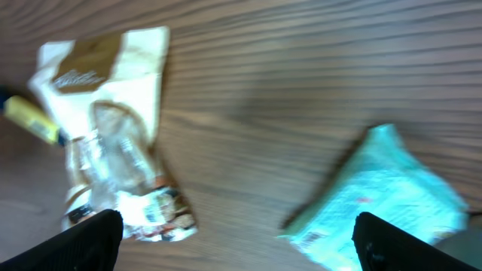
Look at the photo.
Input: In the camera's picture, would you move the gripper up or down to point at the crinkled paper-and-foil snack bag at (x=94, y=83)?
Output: up
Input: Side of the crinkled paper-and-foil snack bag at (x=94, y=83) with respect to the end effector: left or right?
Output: left
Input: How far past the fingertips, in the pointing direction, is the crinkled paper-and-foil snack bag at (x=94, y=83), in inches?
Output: about 5.2 inches
